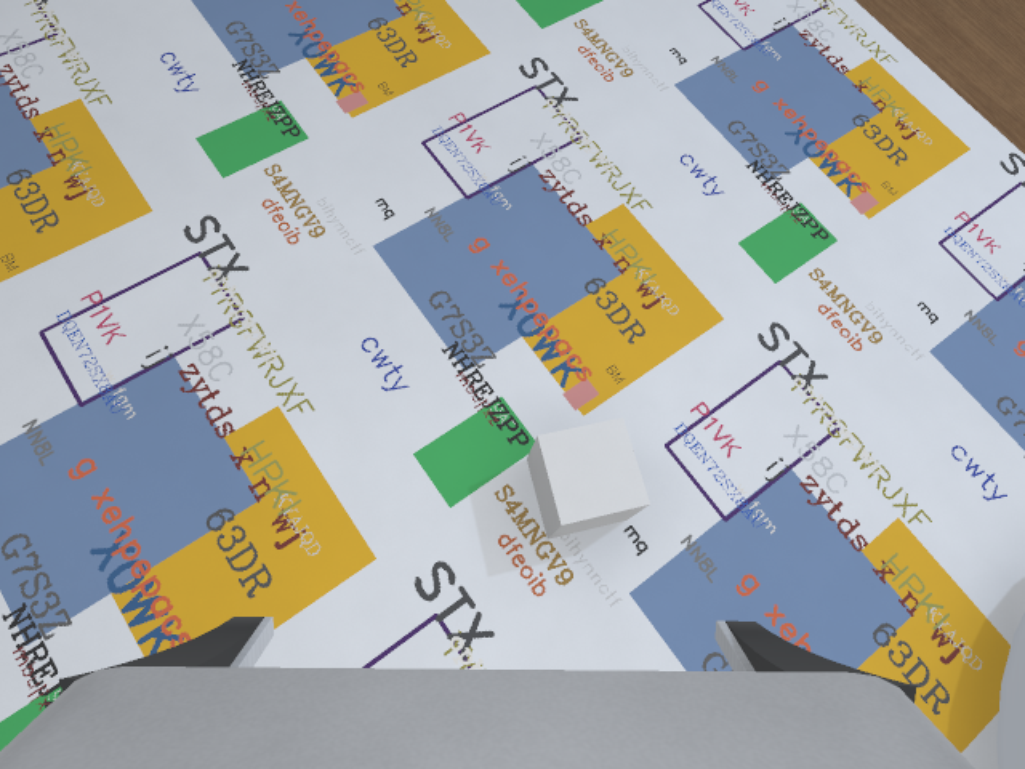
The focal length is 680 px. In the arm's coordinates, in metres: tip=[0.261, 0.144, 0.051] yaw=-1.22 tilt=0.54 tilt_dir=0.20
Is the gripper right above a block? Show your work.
Block: pixel (586, 478)
Spot straight below the gripper: (471, 635)
Error right in the image ≈ 0.043 m
Error up in the image ≈ 0.060 m
Image right, in the arm's axes = (cos(yaw), sin(yaw)) = (cos(-1.22), sin(-1.22)) = (0.344, -0.939)
Image up, in the arm's axes = (-sin(yaw), cos(yaw)) = (0.939, 0.344)
Move = error right × image right + error up × image up = 0.043 × (0.344, -0.939) + 0.060 × (0.939, 0.344) = (0.071, -0.020) m
New position = tip + move = (0.261, 0.144) + (0.071, -0.020) = (0.332, 0.124) m
Length of the move = √(0.071² + (-0.020)²) = 0.074 m
Lined up (within 0.02 m)? 0.074 ≥ 0.02, so no
